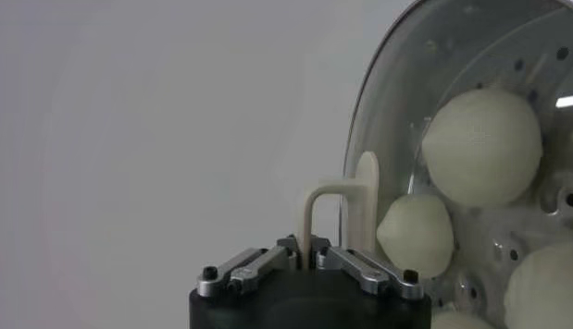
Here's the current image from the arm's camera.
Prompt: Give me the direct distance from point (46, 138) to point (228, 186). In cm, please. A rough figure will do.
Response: Somewhere around 29 cm.

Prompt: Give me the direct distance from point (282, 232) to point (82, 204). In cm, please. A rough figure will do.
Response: Somewhere around 33 cm.

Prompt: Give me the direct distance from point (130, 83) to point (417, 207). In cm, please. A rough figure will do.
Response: Somewhere around 45 cm.

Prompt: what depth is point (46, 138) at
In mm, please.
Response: 473 mm.

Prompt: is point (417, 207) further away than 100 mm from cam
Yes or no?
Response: yes

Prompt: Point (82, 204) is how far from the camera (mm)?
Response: Its depth is about 486 mm.

